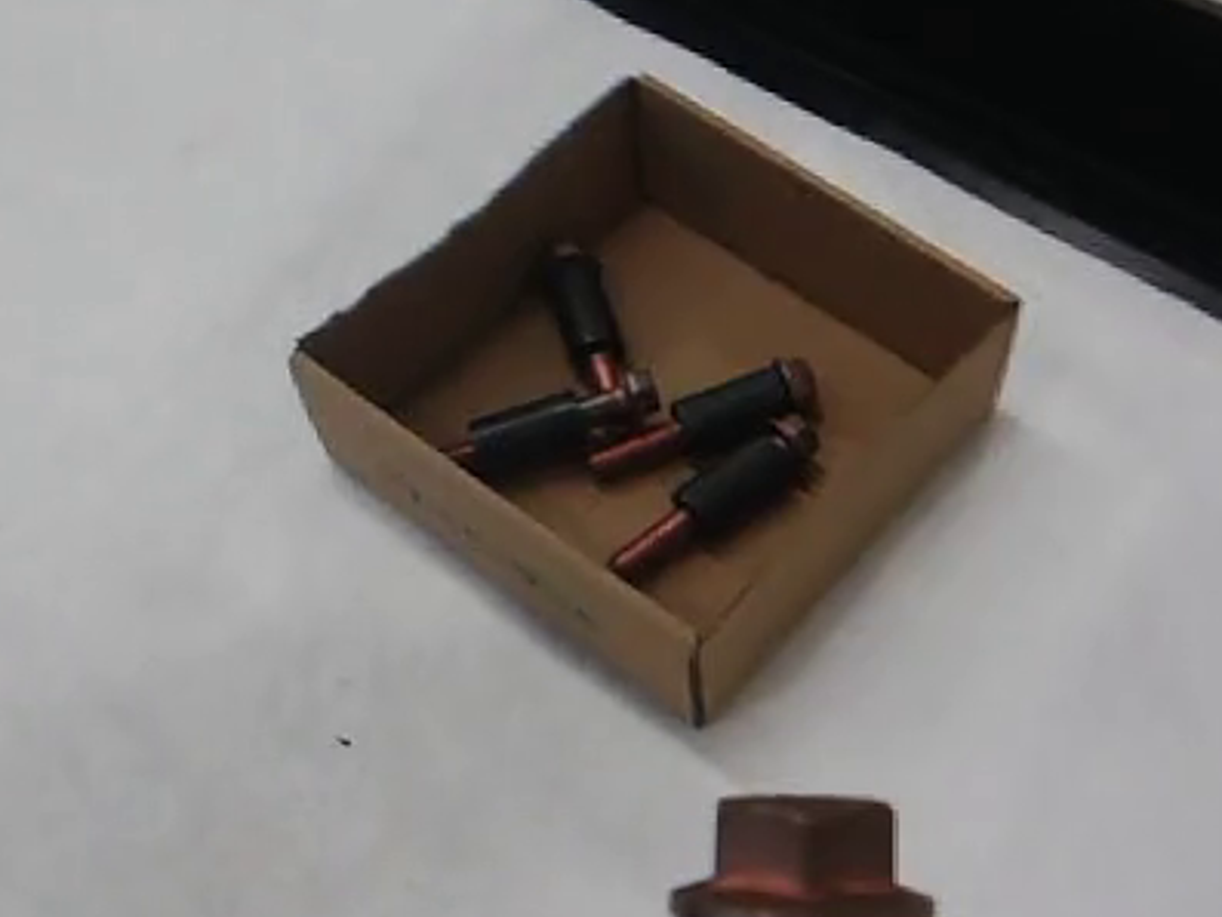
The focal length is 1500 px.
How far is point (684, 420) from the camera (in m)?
0.455
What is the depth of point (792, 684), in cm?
43.4
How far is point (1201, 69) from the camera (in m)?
0.522
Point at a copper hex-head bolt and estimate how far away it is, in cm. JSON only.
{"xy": [804, 887], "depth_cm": 10.8}
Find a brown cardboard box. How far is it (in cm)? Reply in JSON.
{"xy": [494, 506], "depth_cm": 40.2}
